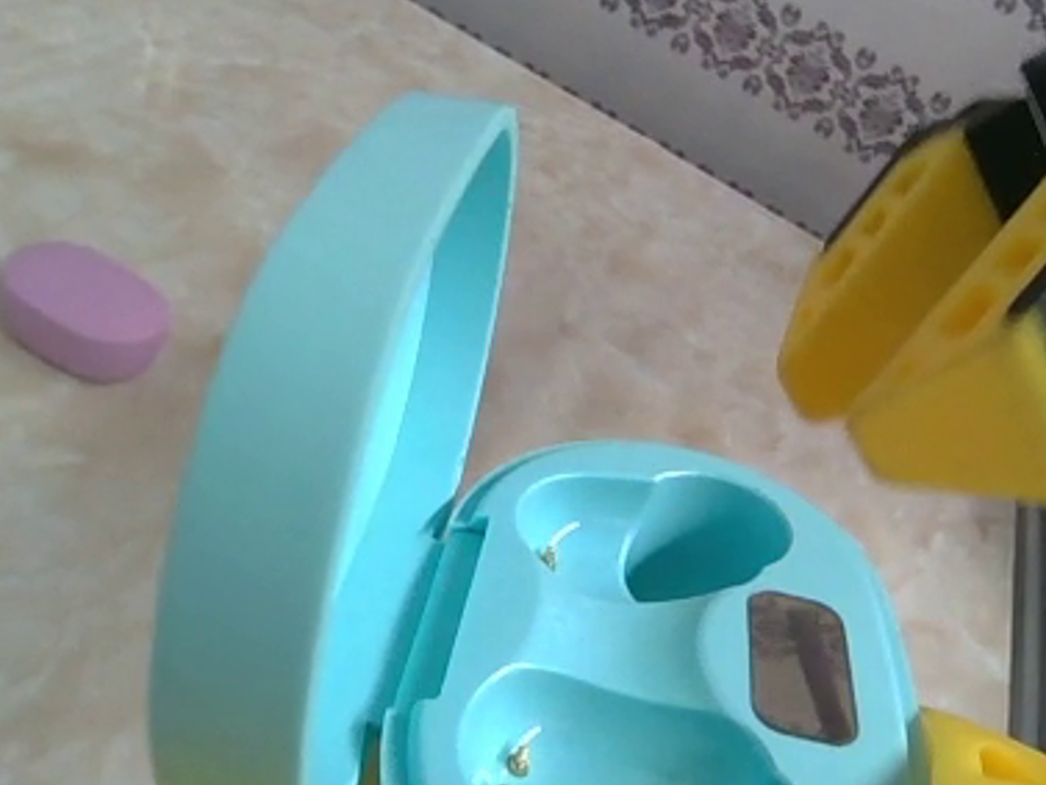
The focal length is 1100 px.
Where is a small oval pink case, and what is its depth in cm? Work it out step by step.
Location: (84, 312)
Opposite edges: (49, 365), (107, 257)
Apparent span = √((107 − 49)² + (365 − 257)²) = 123 px
Real span ≈ 4.5 cm
Depth = focal length × real span ÷ apparent span = 1100 × 4.5 ÷ 123 = 40.2 cm
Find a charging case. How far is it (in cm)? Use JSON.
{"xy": [664, 753], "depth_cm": 7.7}
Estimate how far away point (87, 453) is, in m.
0.37
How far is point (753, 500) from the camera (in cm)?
10.1
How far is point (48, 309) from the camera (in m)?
0.37
